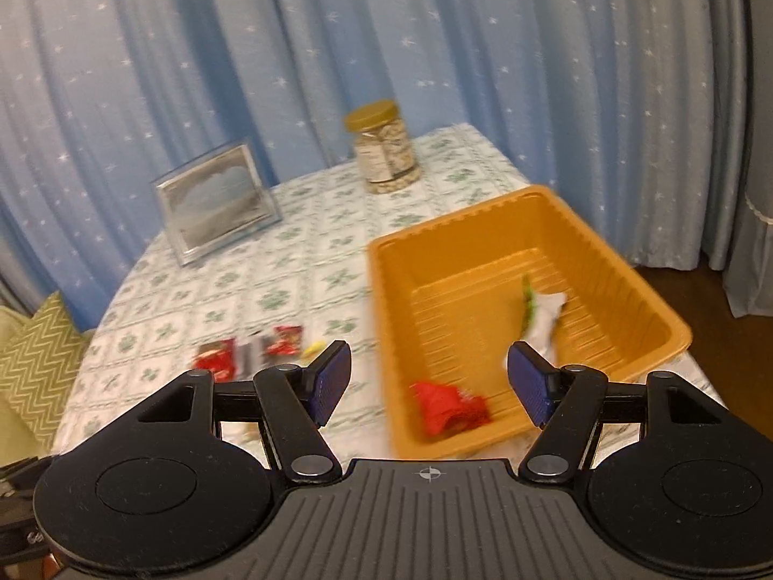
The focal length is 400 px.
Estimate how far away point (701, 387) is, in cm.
25.9
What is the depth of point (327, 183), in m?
0.808
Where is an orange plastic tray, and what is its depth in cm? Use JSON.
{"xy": [615, 261], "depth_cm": 31.4}
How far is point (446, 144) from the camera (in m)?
0.796
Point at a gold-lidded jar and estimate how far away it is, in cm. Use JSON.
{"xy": [383, 147], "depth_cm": 64.4}
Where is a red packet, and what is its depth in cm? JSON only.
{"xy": [449, 405], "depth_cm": 28.0}
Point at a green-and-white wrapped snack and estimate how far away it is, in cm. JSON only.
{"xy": [541, 311], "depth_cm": 34.7}
